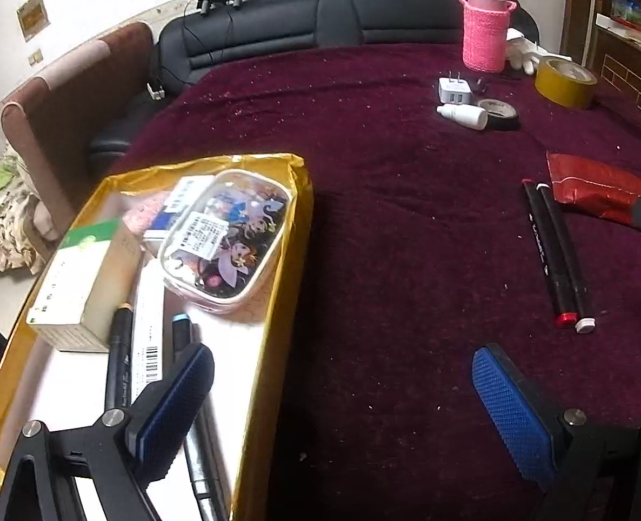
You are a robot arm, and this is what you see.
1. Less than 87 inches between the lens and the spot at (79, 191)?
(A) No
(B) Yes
B
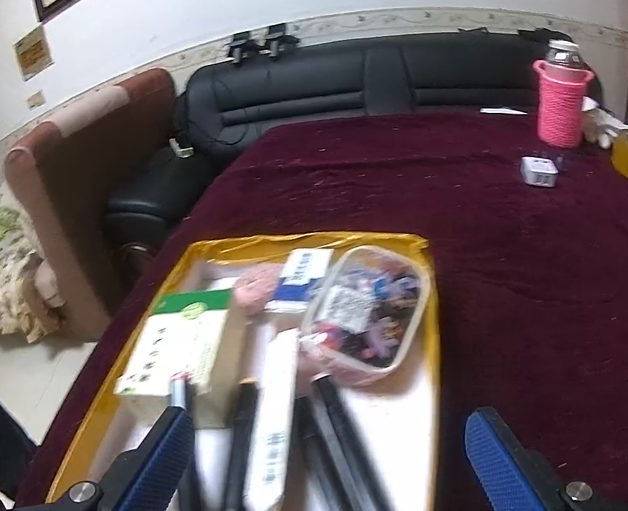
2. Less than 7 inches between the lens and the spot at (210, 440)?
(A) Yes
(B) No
B
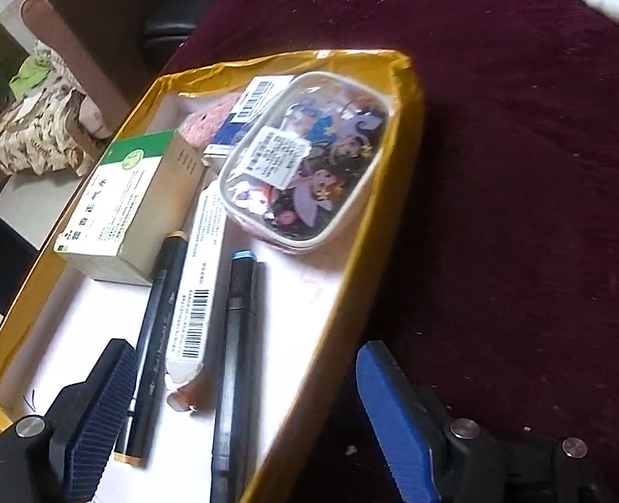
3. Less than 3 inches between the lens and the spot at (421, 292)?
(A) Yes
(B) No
B
